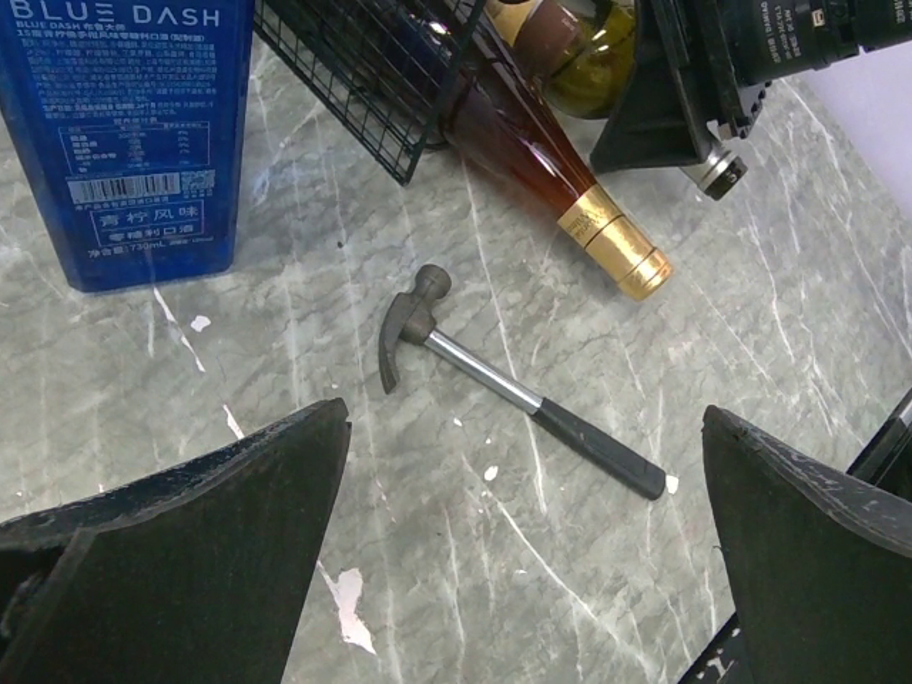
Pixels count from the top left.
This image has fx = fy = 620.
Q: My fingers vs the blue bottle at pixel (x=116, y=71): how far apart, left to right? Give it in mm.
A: left: 107 mm
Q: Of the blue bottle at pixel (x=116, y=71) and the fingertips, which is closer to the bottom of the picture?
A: the fingertips
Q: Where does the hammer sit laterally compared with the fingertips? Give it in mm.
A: left: 59 mm
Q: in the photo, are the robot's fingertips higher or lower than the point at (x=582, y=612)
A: higher
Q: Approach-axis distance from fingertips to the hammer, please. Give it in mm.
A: ~107 mm
